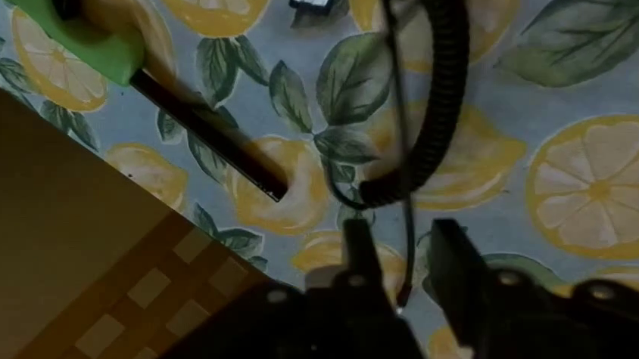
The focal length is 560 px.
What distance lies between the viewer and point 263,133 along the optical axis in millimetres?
325

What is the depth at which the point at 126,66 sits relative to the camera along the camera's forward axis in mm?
321

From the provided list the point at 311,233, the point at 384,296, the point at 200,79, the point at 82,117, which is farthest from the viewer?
the point at 82,117

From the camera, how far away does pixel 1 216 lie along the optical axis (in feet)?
3.624

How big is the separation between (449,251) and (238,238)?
26.1 centimetres

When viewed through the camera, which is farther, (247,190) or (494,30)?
(247,190)

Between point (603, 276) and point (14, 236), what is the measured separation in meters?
1.097

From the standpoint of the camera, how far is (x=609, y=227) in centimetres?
26.5

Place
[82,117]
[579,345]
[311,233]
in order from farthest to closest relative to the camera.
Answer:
[82,117]
[311,233]
[579,345]

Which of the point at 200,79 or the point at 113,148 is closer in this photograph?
the point at 200,79

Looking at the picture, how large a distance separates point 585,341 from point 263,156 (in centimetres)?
25.4

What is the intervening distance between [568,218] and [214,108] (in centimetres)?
20.2

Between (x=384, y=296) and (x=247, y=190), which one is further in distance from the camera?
(x=247, y=190)

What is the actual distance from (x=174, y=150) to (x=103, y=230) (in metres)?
0.868

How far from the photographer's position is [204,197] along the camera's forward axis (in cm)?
38.3

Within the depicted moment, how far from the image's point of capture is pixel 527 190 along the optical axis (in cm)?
27.2

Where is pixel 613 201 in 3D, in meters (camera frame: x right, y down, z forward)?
(0.133, 0.010, 0.256)

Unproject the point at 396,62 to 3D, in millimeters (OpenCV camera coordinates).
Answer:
(36, -55, 263)

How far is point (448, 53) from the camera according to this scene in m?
0.241

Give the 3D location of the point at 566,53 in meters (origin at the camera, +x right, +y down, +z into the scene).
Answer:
(0.100, -0.051, 0.229)

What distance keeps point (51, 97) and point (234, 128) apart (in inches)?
6.07

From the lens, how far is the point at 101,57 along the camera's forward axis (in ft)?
1.058

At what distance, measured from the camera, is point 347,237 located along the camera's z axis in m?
0.157
